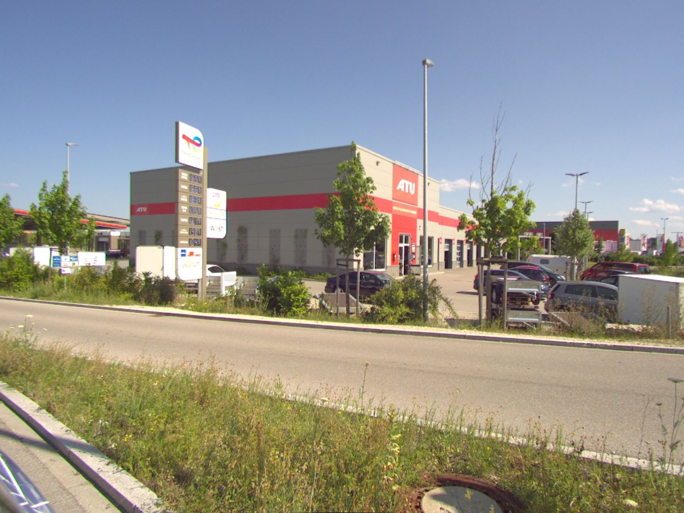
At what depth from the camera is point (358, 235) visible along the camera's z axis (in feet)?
42.4

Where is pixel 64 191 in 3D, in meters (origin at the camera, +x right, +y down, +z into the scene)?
(-13.21, -3.02, 20.35)

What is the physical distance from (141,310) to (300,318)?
5.12 m

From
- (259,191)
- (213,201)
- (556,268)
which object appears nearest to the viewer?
(213,201)

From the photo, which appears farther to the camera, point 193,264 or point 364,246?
point 193,264

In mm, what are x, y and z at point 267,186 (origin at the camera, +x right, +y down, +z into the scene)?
(-5683, -5185, 32553)

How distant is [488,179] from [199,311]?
9.04 meters

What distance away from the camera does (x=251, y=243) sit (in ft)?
110

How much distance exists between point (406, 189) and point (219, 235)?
22.3 m

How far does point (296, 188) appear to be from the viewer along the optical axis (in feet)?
102

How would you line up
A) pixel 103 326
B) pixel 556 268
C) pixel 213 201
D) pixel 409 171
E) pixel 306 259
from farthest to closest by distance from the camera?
pixel 556 268, pixel 409 171, pixel 306 259, pixel 213 201, pixel 103 326

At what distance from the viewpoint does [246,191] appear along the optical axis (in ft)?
110

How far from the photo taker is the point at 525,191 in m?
10.5

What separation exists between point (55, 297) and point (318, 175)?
17.9 meters

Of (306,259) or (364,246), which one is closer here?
(364,246)

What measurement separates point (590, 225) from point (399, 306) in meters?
21.8

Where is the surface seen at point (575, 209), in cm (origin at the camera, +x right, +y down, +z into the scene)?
(1530, -298, 2781)

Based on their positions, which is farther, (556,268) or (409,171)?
(556,268)

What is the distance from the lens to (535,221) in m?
10.6

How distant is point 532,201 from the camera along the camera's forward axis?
10.7 metres

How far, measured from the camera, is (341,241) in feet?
45.1

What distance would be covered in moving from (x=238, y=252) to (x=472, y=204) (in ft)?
84.5

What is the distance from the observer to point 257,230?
3301 centimetres
